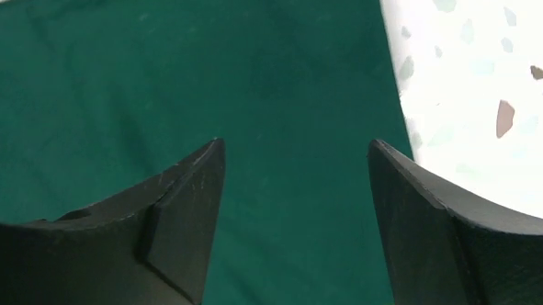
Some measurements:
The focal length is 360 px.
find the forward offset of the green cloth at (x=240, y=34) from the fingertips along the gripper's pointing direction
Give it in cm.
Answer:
10.5 cm
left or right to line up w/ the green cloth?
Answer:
left
